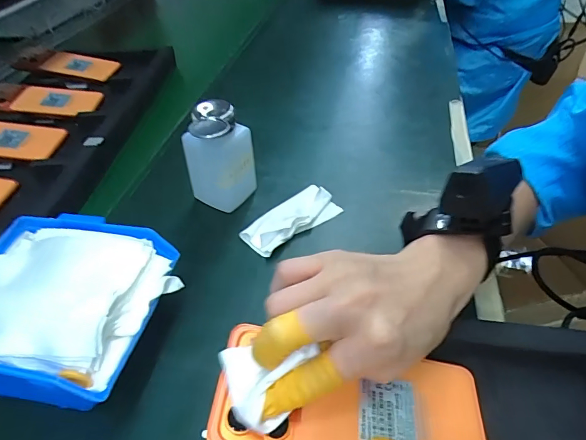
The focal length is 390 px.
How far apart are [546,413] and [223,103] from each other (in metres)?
0.34

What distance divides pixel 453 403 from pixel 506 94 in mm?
1009

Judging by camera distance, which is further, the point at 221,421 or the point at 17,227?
the point at 17,227

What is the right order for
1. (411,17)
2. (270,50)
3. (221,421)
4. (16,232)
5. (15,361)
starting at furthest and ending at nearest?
1. (411,17)
2. (270,50)
3. (16,232)
4. (15,361)
5. (221,421)

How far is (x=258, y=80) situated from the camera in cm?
61.0

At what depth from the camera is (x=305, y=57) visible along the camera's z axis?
677 mm

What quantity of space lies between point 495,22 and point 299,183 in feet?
2.57

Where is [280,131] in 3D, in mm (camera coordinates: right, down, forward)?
(-16, -115, 518)

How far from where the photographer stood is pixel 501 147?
32.7 cm

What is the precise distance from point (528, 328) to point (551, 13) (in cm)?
96.2

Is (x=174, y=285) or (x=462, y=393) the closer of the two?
(x=462, y=393)

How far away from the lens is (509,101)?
3.440 feet

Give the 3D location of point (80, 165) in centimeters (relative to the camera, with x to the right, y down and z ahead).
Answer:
(-25.0, -6.4, 46.4)

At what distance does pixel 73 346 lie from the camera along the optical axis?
0.25 m

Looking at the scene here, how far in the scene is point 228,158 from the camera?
1.235 ft

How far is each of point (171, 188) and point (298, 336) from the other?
11.68 inches

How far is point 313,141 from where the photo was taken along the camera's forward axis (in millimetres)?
508

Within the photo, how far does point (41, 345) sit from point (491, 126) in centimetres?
113.8

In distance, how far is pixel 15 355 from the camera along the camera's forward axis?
0.24m

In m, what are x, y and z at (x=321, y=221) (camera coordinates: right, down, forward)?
(0.029, 0.002, 0.398)

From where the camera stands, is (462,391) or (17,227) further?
(17,227)

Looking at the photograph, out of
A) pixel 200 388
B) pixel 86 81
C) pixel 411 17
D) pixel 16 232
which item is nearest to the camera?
pixel 200 388

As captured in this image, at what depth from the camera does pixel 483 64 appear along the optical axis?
3.215 ft
